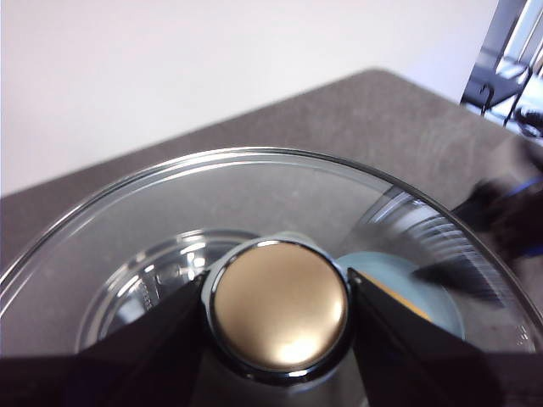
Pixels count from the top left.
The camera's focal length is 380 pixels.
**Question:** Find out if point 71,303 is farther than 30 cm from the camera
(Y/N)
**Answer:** N

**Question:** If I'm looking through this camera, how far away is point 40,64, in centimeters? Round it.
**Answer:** 61

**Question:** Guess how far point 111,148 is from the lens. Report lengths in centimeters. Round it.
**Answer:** 77

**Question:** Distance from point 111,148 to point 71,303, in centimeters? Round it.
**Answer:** 67

